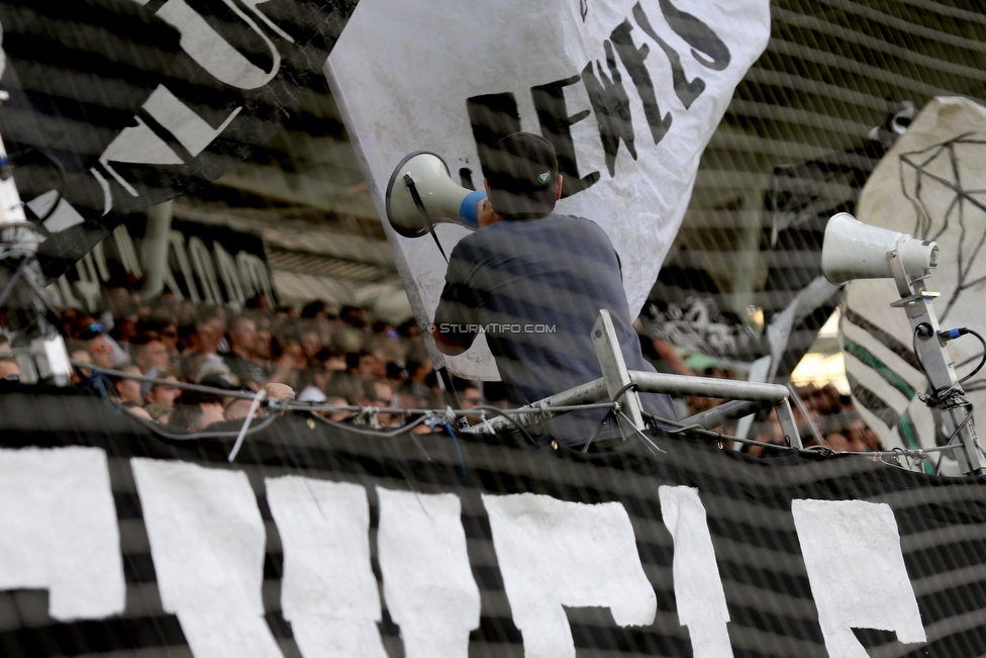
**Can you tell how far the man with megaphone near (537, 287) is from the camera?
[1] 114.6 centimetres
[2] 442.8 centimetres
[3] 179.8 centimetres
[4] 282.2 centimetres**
2

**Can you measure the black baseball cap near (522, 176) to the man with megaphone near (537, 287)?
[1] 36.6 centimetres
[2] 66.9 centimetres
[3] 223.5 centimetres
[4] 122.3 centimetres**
1

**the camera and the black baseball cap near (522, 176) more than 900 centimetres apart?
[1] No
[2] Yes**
1

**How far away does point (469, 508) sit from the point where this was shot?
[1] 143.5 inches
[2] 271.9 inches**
1

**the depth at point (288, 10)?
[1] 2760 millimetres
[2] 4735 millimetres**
2

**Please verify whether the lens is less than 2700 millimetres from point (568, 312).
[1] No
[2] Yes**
1

